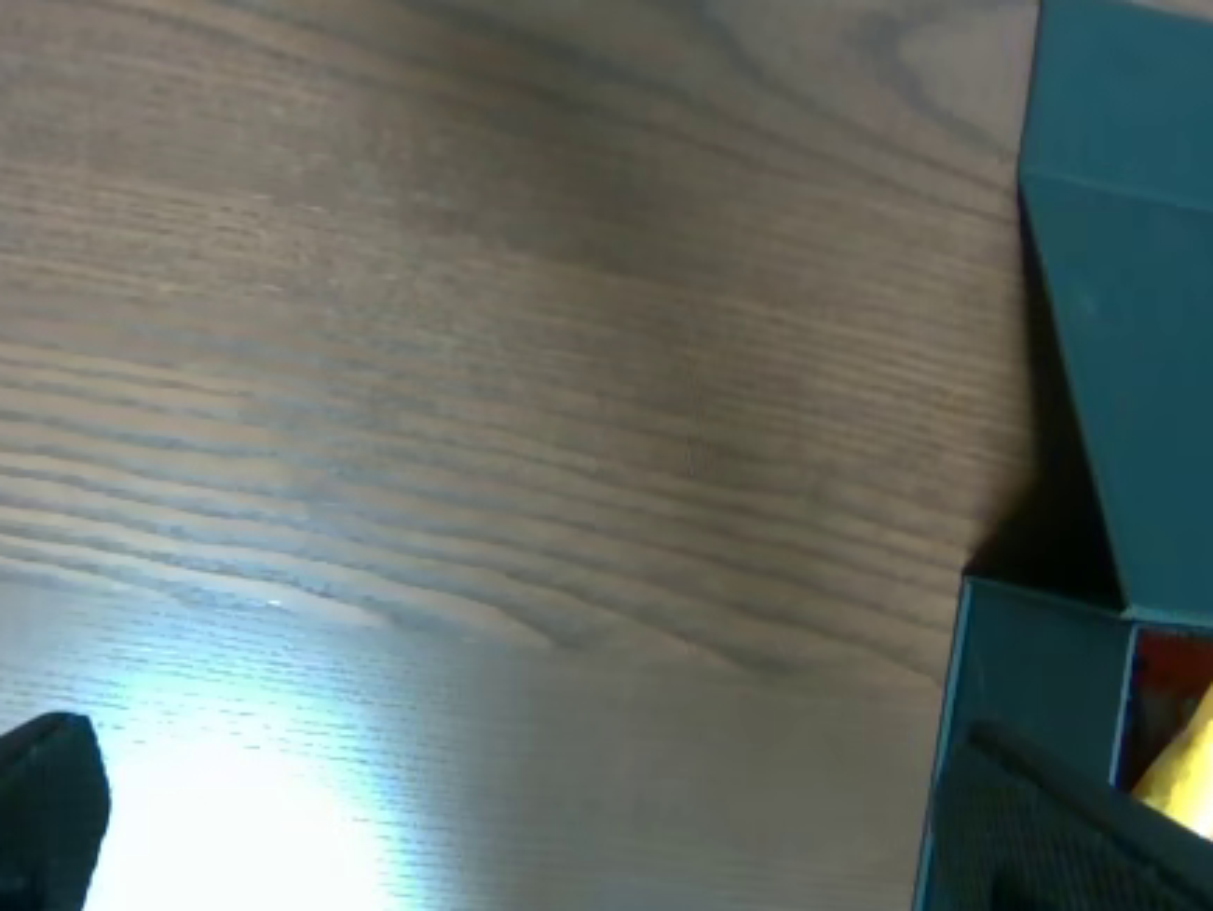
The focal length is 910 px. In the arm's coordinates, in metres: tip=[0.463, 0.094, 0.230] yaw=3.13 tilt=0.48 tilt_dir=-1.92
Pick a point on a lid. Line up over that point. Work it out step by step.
Lid: at (1211, 143)
Where the gripper would land: (395, 534)
Offset right in the image ≈ 0.339 m
Offset up in the image ≈ 0.164 m
Image right, in the arm's axes = (cos(yaw), sin(yaw)) = (cos(3.13), sin(3.13)) = (-1.000, 0.012)
Image up, in the arm's axes = (-sin(yaw), cos(yaw)) = (-0.012, -1.000)
Move = offset right × image right + offset up × image up = 0.339 × (-1.000, 0.012) + 0.164 × (-0.012, -1.000) = (-0.341, -0.160) m
Goal = tip + move = (0.463, 0.094) + (-0.341, -0.160) = (0.122, -0.066) m
Distance to move = √((-0.341)² + (-0.160)²) = 0.377 m
Already lined up (within 0.02 m)? 0.377 ≥ 0.02, so no
